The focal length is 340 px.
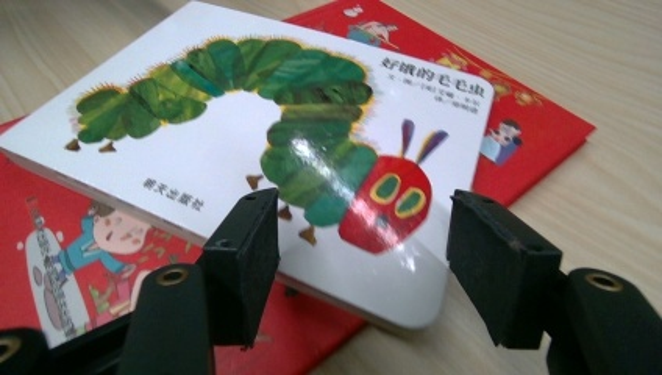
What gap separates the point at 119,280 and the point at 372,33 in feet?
0.611

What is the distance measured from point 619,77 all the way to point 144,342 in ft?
0.873

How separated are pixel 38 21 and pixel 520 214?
0.329m

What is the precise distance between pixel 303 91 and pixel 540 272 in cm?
12.2

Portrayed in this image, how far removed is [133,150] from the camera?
132 mm

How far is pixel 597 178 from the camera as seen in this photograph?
157 millimetres

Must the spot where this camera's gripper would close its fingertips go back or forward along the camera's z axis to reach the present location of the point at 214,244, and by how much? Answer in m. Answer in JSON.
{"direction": "back", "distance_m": 0.049}

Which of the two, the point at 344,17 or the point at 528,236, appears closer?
the point at 528,236

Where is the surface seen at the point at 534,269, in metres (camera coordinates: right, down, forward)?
(0.037, 0.015, 0.062)

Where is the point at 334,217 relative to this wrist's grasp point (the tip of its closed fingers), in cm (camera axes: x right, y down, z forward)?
(-0.7, 0.4, 0.6)

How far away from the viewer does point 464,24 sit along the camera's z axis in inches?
9.32

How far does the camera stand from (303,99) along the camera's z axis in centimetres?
15.3

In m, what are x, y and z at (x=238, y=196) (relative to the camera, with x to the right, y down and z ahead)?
(-0.033, 0.003, 0.121)

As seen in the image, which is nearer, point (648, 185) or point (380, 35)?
point (648, 185)

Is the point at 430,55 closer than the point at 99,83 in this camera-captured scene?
No

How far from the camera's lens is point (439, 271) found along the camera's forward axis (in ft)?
0.357

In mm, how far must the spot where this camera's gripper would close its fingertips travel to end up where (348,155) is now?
29

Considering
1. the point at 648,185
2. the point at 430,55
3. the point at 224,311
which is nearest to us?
the point at 224,311

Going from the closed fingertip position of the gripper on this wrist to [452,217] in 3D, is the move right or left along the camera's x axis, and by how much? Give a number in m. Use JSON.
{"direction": "right", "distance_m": 0.024}

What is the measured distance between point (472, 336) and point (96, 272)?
0.439ft

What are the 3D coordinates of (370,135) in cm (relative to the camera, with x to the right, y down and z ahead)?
(1.7, -2.2, 14.1)

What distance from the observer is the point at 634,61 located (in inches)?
8.28

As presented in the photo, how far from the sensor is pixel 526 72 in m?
0.204

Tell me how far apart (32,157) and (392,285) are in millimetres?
143

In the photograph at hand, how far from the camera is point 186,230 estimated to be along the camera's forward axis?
0.378 ft

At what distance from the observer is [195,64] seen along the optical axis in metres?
0.165

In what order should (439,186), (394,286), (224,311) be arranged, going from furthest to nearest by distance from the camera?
(439,186), (394,286), (224,311)
